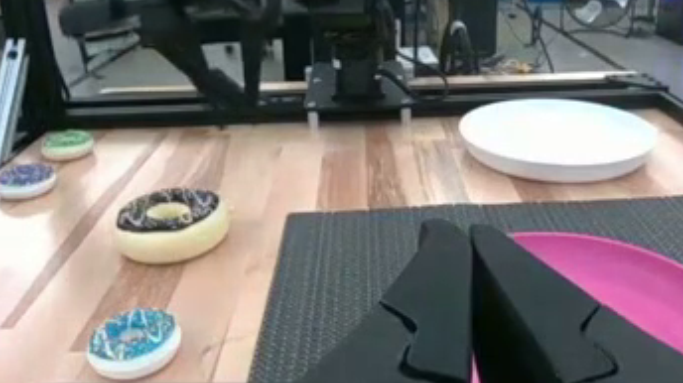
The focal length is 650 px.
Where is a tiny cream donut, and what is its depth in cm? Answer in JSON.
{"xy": [171, 223], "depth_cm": 46.0}
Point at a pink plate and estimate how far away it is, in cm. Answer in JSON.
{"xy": [652, 290], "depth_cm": 39.6}
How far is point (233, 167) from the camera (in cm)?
62.9
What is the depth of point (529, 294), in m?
0.080
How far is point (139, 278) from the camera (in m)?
0.443
